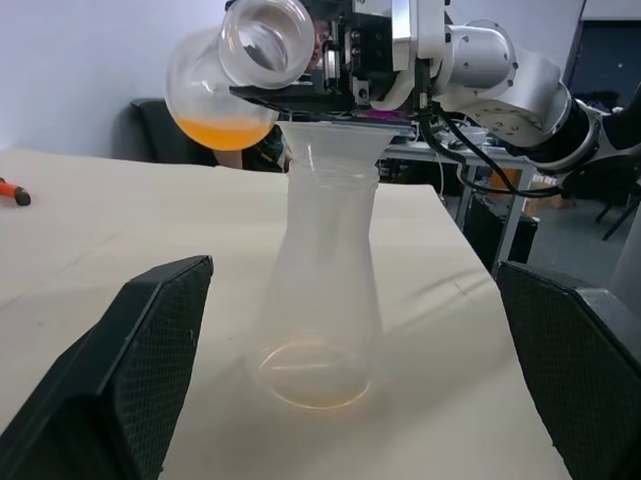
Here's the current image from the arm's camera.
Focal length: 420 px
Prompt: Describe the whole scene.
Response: Two black gripper fingers frame a pale tabletop with a tall translucent vessel standing on it. Behind the vessel, a white and grey robot arm with a black gripper holds a tilted clear container with orange liquid inside. A dark chair, a pale wall and other furniture are visible in the background.

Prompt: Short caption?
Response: Robot arm handling lab containers

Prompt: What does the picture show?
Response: A robot arm holds a clear container of orange liquid beside a tall translucent vessel on a pale table.

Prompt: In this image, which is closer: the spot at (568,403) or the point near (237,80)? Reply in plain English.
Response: The spot at (568,403) sits closer.

